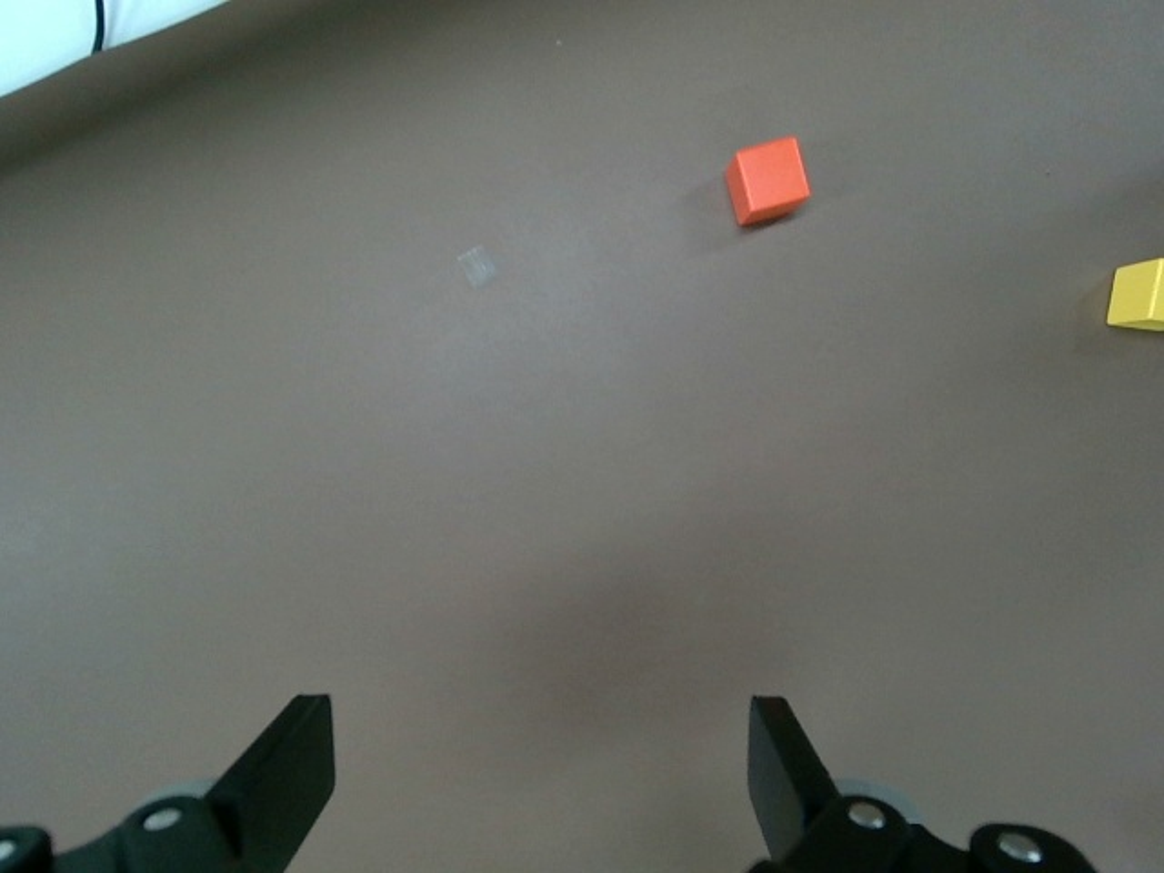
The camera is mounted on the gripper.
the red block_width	6 centimeters.
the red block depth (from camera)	54 centimeters.
